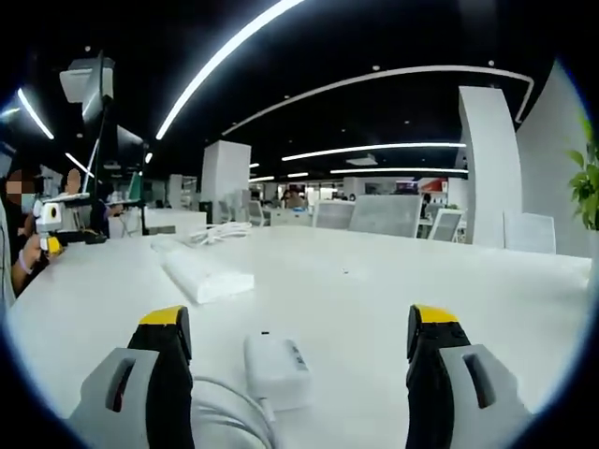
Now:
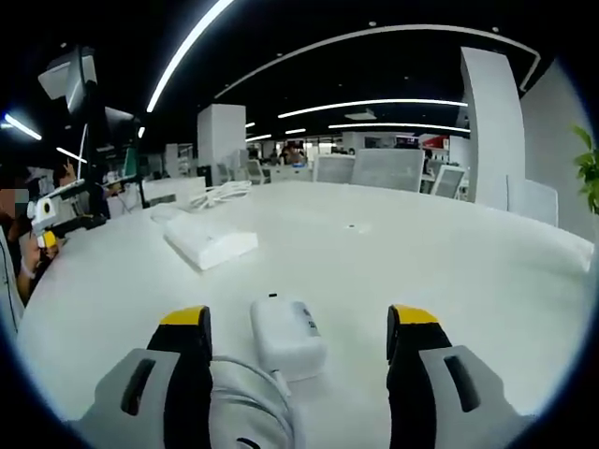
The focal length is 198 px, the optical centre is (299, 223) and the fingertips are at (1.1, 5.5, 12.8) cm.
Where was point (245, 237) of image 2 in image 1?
[242, 277]
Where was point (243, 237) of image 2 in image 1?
[240, 277]
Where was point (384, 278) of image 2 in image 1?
[375, 321]
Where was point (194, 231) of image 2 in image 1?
[192, 265]
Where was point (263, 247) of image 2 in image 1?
[258, 289]
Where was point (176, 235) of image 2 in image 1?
[174, 266]
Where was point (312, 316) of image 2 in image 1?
[301, 353]
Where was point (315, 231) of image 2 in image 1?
[310, 276]
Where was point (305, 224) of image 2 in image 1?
[300, 268]
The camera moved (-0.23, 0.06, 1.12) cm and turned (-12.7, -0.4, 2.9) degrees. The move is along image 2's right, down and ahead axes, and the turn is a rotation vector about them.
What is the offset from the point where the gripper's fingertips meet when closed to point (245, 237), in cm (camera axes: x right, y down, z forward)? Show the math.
In image 1: (242, 277)
Lens distortion: small
With the camera's turn undone = (242, 277) rotated by (12.7, 0.4, -2.9) degrees = (247, 234)
Disparity in y = 234 - 237 = -3 px, too small to triangulate
Depth ≈ 25.3 cm
Right of the camera = (x - centre x) * depth / focal length = (245 - 299) * 25.3 / 198 = -6.9 cm
Down from the camera = (y - centre y) * depth / focal length = (237 - 223) * 25.3 / 198 = 1.8 cm
From the fingertips = (right, down, depth) - fingertips = (-6.9, 1.8, 25.3) - (1.1, 5.5, 12.8) = (-8.0, -3.7, 12.5) cm
Between the fingers? no
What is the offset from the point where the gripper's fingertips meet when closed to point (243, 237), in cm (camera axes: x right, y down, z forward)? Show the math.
In image 1: (240, 277)
Lens distortion: small
With the camera's turn undone = (240, 277) rotated by (12.7, 0.4, -2.9) degrees = (245, 235)
Disparity in x = 245 - 243 = 2 px, too small to triangulate
Depth ≈ 25.0 cm
Right of the camera = (x - centre x) * depth / focal length = (243 - 299) * 25.0 / 198 = -7.1 cm
Down from the camera = (y - centre y) * depth / focal length = (237 - 223) * 25.0 / 198 = 1.8 cm
From the fingertips = (right, down, depth) - fingertips = (-7.1, 1.8, 25.0) - (1.1, 5.5, 12.8) = (-8.2, -3.7, 12.2) cm
Between the fingers? no
